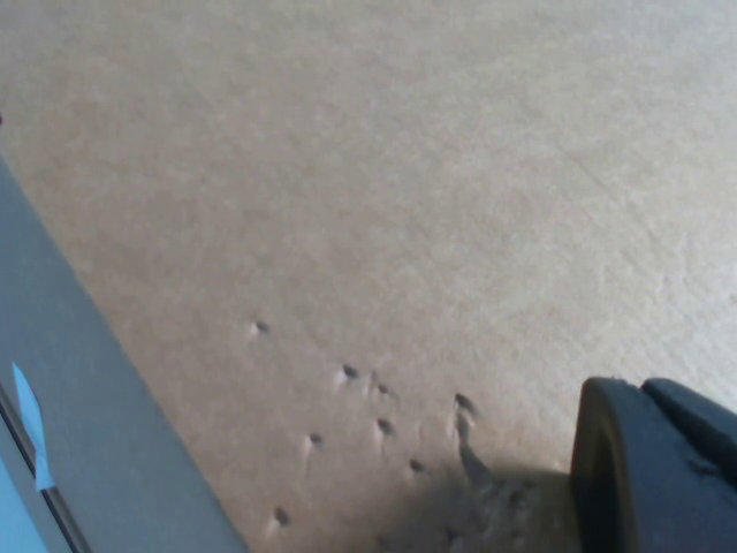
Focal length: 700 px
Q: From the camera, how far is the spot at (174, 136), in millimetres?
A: Approximately 137 mm.
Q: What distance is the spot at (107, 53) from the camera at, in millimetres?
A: Roughly 146 mm from the viewpoint.
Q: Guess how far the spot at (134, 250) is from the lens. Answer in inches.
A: Roughly 4.7 in from the viewpoint.
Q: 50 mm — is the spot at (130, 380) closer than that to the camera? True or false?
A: False
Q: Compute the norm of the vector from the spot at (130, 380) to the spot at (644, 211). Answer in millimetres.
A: Close to 121 mm.
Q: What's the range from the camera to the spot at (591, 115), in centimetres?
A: Approximately 18.3 cm.
